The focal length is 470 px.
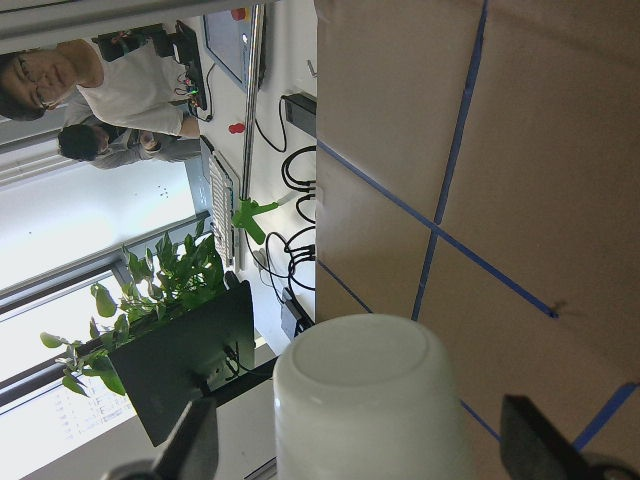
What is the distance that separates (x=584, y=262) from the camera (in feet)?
1.314

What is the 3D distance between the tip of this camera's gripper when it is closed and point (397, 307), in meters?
0.531

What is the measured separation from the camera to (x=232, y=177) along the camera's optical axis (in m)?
1.189

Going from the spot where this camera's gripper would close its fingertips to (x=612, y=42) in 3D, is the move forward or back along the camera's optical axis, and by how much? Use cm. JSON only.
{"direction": "forward", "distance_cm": 15.6}

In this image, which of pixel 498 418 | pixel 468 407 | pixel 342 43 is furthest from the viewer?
pixel 468 407

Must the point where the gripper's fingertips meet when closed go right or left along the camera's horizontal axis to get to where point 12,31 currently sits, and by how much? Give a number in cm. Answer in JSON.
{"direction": "left", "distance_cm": 26.0}

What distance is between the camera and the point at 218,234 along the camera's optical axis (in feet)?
4.812

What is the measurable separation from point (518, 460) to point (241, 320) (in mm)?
988

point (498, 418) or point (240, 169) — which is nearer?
point (498, 418)

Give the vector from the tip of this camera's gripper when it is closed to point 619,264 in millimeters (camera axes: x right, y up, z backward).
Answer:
(229, 38, -215)

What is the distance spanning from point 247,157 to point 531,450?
0.842 meters

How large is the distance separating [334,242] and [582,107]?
0.460m

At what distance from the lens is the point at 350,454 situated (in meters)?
0.128

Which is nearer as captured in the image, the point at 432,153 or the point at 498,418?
the point at 432,153

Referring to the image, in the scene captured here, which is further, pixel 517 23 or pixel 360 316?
pixel 517 23

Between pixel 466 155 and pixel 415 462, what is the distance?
1.250 feet

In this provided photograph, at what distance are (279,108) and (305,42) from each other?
0.531 ft

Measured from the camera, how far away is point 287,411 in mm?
140

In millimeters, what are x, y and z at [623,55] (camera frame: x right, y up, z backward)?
(205, 125, -313)

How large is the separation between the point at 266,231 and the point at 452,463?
1076 millimetres

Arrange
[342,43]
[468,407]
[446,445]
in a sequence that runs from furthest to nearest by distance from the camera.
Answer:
1. [468,407]
2. [342,43]
3. [446,445]

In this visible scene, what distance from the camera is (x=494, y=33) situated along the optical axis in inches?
15.17

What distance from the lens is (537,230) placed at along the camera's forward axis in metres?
0.427

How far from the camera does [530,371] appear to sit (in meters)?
0.508

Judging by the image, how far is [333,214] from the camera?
728 mm

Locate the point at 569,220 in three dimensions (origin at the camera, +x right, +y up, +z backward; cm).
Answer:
(21.1, 1.7, -39.7)

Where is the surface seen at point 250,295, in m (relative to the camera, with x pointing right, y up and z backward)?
(-0.161, -0.125, -1.045)
